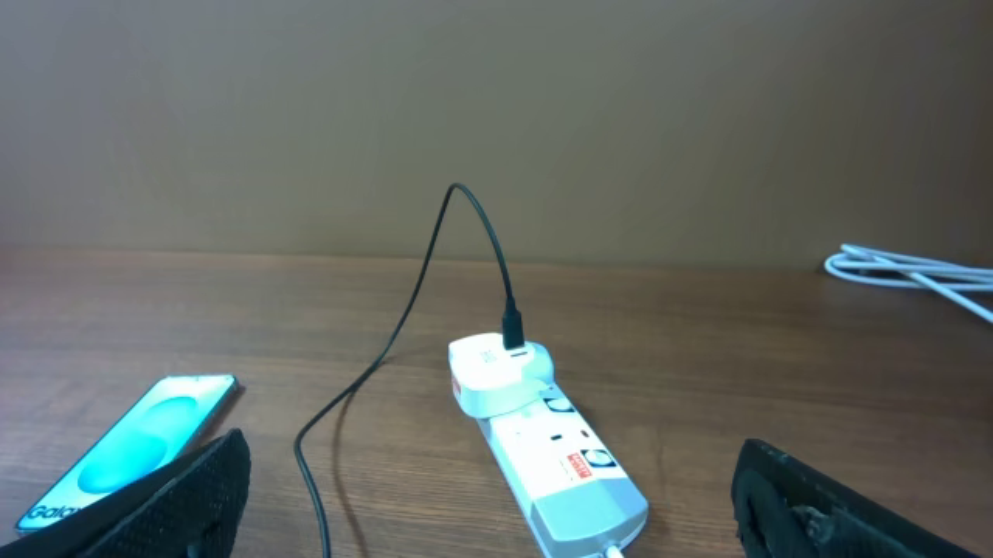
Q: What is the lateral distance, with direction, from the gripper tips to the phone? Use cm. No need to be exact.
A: About 25 centimeters to the left.
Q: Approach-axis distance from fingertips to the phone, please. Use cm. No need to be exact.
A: Roughly 21 centimeters ahead of the tips.
